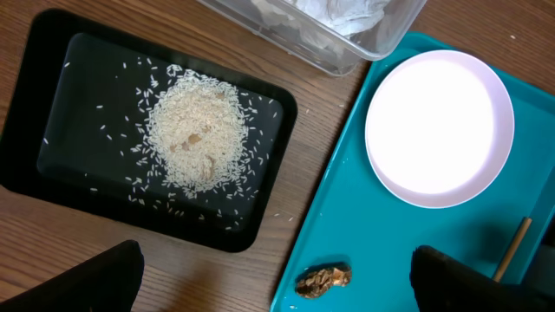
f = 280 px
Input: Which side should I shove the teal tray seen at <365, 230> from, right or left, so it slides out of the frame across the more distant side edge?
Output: right
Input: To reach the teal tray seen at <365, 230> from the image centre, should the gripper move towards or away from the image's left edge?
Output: away from
